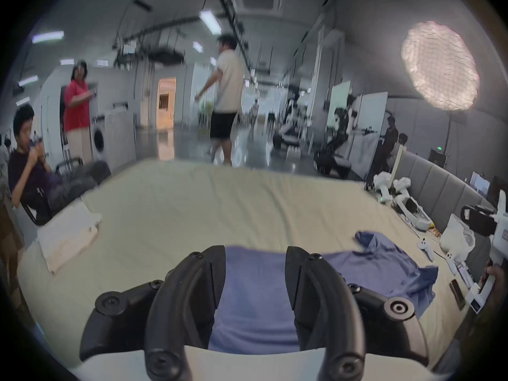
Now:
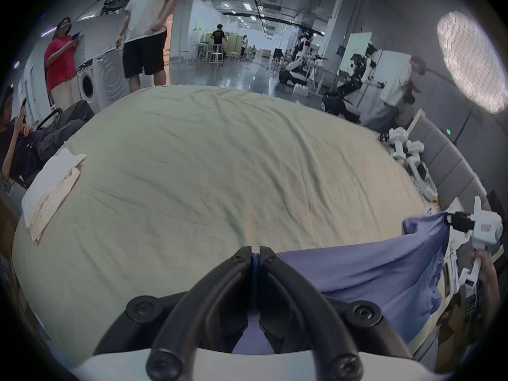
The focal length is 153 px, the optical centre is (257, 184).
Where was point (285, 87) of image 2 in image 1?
[279, 151]
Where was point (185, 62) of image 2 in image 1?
[188, 129]
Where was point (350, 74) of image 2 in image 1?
[336, 128]
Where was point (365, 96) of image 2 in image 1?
[353, 146]
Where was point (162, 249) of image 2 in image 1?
hidden
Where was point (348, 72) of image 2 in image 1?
[333, 127]
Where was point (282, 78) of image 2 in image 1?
[276, 143]
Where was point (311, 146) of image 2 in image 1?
[292, 215]
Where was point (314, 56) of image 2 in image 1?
[303, 116]
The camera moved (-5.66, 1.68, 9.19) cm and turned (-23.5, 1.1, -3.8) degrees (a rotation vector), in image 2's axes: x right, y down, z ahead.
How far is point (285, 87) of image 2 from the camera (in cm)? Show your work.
In image 1: (279, 151)
Lens distortion: too large to triangulate
Estimated depth: about 305.7 cm
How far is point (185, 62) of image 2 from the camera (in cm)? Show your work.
In image 1: (188, 129)
Lens distortion: too large to triangulate
Estimated depth: about 383.5 cm
